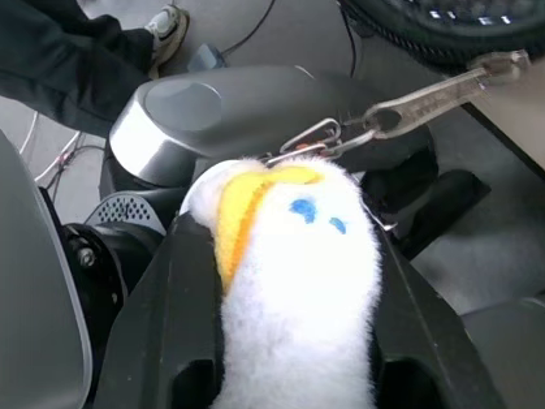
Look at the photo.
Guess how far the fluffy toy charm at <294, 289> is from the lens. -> roughly 0.066m
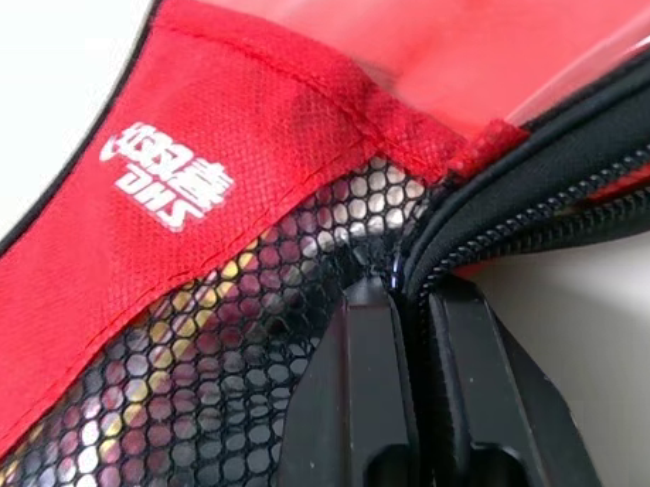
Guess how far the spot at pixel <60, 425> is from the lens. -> roughly 0.107m
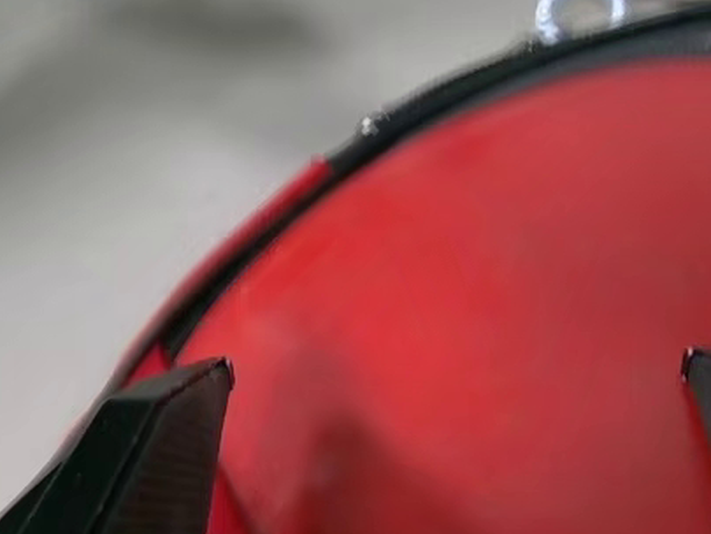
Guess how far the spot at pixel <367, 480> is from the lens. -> roughly 0.105m
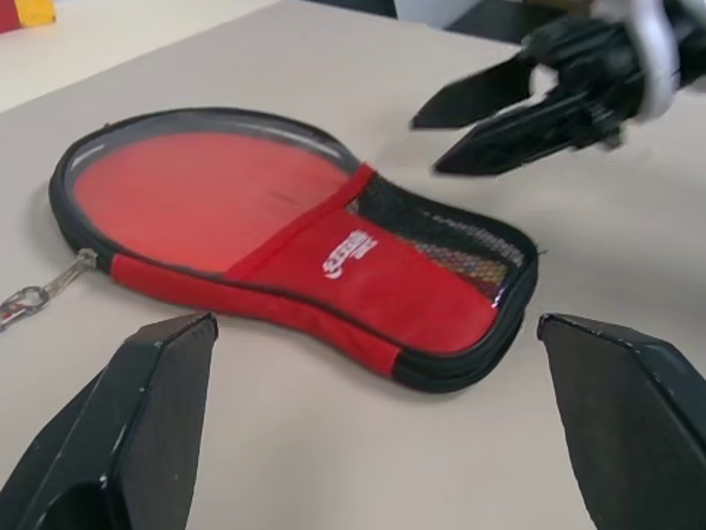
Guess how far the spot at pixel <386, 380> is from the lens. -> roughly 0.253m
